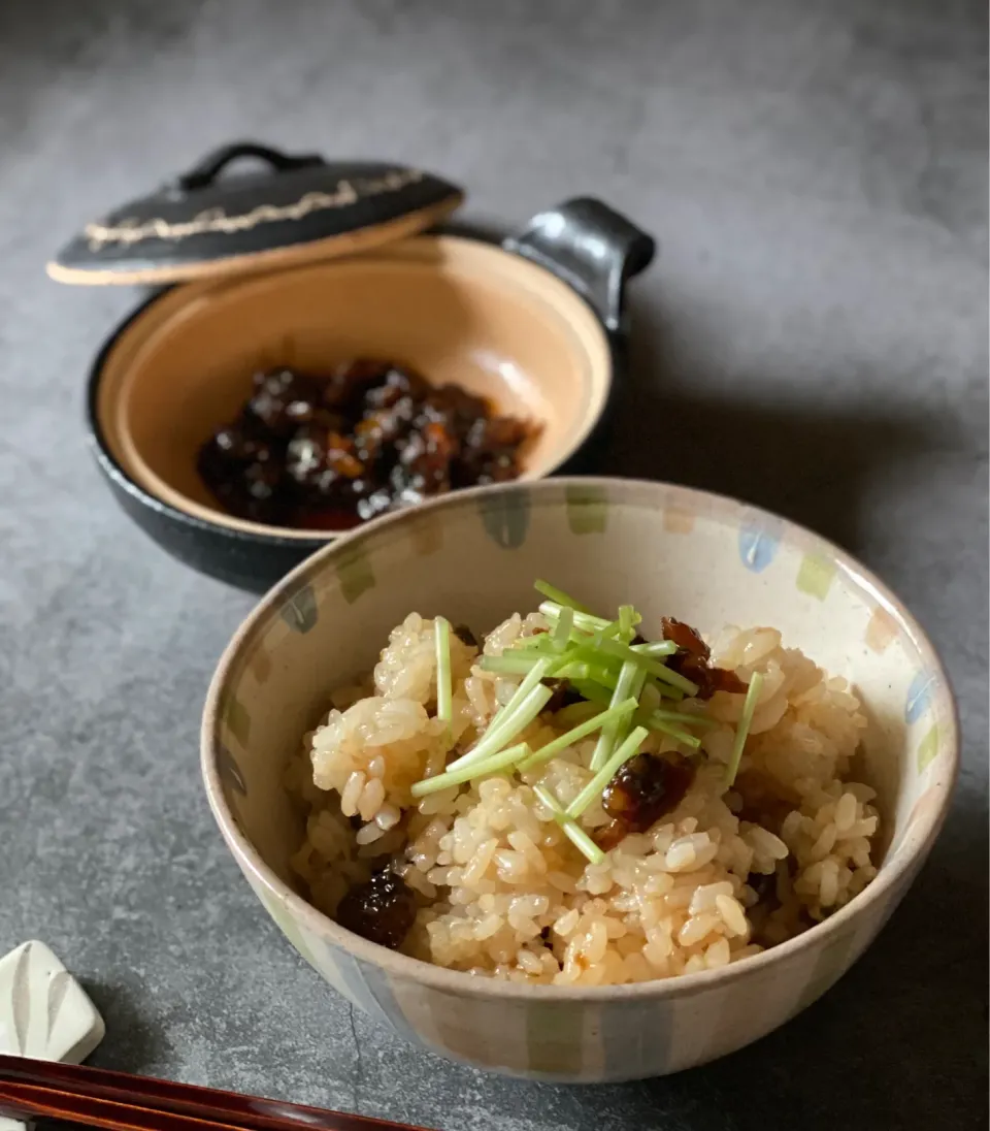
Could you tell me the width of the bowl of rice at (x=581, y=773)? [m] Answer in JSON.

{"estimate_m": 0.121}

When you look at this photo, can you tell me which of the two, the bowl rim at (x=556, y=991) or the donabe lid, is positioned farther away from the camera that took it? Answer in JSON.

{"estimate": "donabe lid"}

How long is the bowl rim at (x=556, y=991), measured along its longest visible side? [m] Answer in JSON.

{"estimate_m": 0.111}

